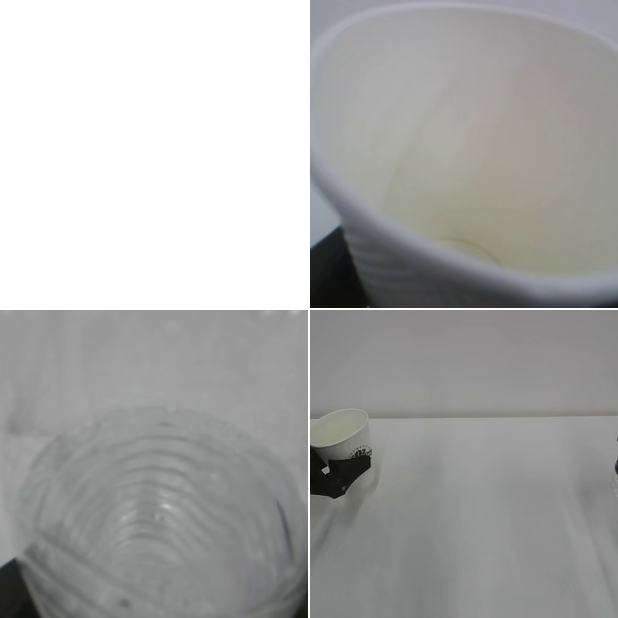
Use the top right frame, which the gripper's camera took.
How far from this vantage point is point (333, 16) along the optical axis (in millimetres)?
266

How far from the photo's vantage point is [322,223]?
0.206 m

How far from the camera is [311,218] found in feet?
0.683

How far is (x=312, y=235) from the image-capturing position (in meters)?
0.198
